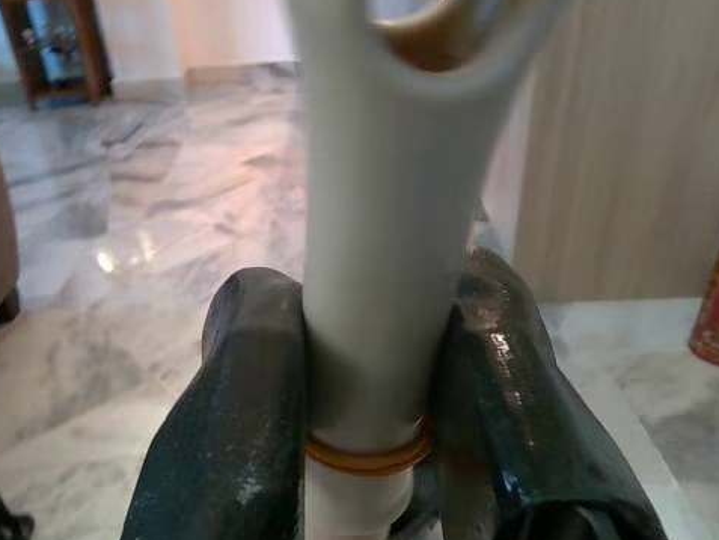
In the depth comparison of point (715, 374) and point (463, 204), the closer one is point (463, 204).
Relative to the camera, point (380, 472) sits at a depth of 0.09 metres.
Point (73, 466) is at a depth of 1.03 metres.
